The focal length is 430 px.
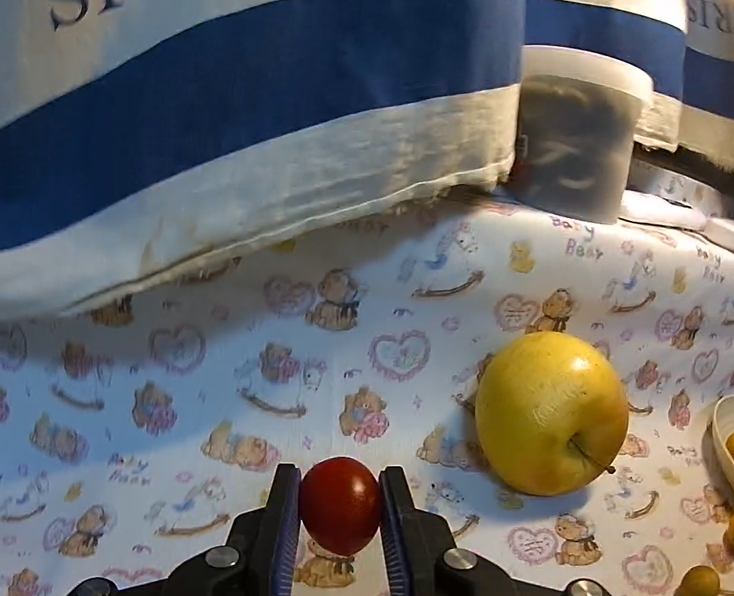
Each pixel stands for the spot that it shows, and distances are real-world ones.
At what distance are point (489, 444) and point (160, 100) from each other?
22.7 cm

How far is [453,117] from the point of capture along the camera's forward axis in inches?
6.93

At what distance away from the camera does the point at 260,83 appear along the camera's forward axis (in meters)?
0.159

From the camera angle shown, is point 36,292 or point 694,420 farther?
point 694,420

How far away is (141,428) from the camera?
0.230m

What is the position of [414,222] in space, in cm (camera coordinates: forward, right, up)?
(22.2, 2.5, 4.0)

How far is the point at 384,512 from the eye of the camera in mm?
94

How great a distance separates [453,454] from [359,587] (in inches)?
4.30

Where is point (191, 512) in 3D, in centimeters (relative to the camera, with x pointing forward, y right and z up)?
(18.8, -9.2, -11.1)

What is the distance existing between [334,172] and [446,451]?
0.174 meters

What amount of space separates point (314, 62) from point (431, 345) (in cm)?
16.7

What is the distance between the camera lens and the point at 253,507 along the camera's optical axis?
0.197m

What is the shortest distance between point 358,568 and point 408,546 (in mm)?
119

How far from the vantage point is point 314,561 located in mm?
168

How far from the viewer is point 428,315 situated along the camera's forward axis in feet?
0.789

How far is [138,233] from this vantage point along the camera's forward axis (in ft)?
0.531

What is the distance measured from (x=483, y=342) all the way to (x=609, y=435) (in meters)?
0.094

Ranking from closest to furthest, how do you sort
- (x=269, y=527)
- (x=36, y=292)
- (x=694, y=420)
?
(x=269, y=527)
(x=36, y=292)
(x=694, y=420)

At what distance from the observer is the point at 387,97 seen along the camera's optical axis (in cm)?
16.9

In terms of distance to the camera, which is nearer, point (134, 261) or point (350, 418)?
point (134, 261)

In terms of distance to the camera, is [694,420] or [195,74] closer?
[195,74]

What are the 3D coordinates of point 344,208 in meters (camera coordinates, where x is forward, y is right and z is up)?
(0.179, -0.009, 0.038)

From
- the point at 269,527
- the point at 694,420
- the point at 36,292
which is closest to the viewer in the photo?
the point at 269,527
